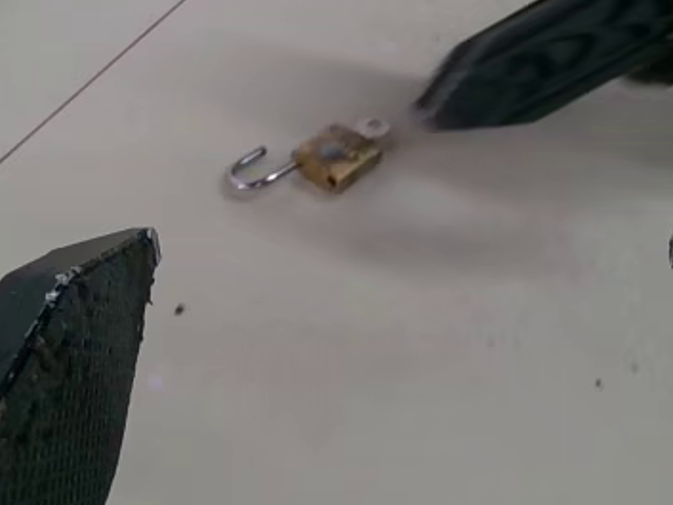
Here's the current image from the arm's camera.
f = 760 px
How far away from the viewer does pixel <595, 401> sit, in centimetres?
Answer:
20.0 cm, roughly.
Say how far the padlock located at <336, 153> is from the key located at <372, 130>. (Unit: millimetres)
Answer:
Looks like 21 mm.
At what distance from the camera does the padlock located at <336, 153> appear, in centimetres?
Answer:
I'd say 25.4 cm.
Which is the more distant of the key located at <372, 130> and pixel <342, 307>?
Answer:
The more distant is the key located at <372, 130>.
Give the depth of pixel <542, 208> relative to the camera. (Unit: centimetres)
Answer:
About 24.4 cm from the camera.
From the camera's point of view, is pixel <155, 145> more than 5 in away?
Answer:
yes
